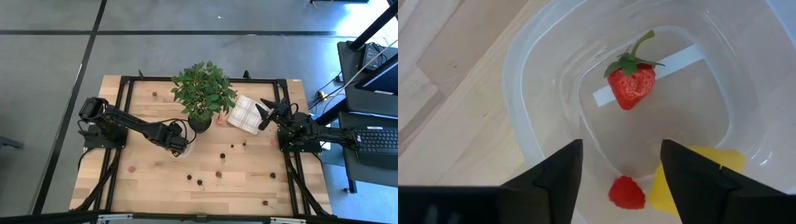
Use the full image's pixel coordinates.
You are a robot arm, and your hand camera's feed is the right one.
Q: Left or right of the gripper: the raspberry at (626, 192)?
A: right
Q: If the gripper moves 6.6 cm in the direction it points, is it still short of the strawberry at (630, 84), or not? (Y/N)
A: N
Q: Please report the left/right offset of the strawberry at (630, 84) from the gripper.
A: 1.0 cm right
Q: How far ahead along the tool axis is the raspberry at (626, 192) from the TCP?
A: 3.1 cm
